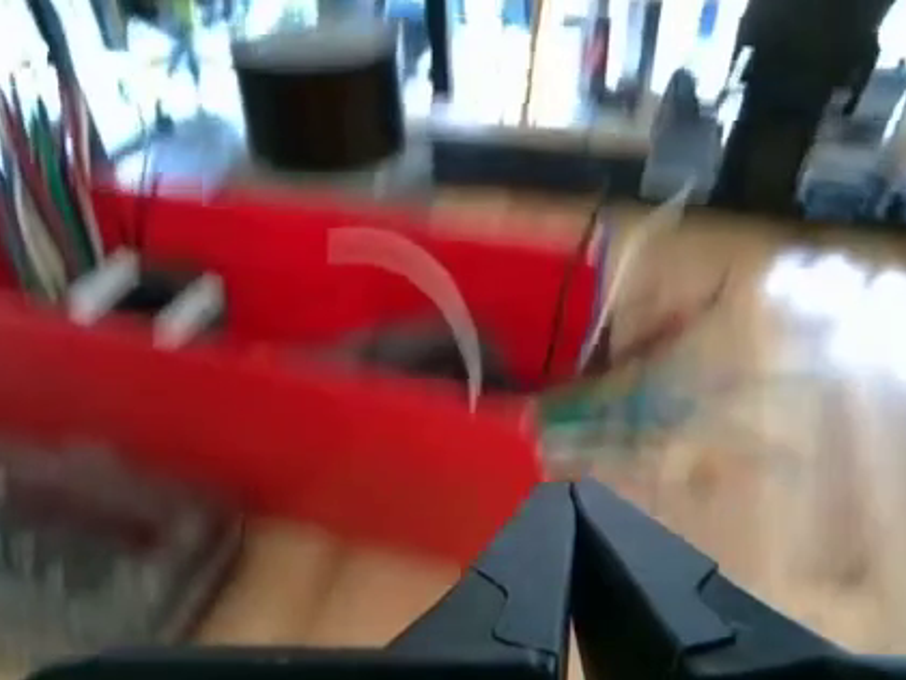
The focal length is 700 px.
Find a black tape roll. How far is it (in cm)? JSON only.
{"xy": [317, 74], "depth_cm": 38.4}
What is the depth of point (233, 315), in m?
0.32
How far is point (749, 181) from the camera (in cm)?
47.8
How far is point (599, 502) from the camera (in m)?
0.09
